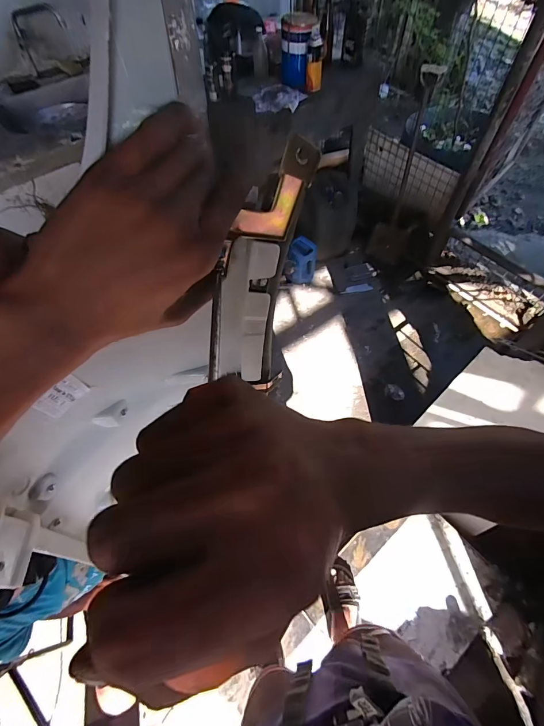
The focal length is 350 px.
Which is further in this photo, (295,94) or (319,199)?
(319,199)

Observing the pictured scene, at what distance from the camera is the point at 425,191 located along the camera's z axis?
174.3 cm

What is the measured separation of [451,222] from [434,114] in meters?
0.597

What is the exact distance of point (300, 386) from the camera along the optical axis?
1682 millimetres

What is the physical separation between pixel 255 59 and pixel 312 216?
2.166ft

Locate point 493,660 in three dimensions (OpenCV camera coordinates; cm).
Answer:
(76.3, 102.2, 120.0)

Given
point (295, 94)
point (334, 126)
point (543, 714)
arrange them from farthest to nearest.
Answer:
1. point (334, 126)
2. point (295, 94)
3. point (543, 714)

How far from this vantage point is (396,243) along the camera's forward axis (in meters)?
1.922

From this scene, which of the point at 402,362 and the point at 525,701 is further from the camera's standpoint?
the point at 402,362

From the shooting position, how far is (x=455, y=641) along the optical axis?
1.160 m

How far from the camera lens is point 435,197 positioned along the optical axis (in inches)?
67.73

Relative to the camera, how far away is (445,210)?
172.9 centimetres

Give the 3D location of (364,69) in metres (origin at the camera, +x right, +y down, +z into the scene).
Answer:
(0.420, -1.325, 1.578)

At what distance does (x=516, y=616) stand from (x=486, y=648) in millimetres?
170

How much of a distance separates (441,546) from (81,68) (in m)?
2.377

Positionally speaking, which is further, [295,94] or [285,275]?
[285,275]

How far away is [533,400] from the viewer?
0.914 m

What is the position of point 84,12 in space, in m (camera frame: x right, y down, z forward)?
(-0.737, -1.374, 1.370)

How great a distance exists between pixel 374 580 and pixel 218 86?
198.4cm

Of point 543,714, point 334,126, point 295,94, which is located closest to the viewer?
point 543,714

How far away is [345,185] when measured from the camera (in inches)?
69.92

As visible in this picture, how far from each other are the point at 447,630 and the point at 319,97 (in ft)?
6.790

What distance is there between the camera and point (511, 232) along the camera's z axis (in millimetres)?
1959
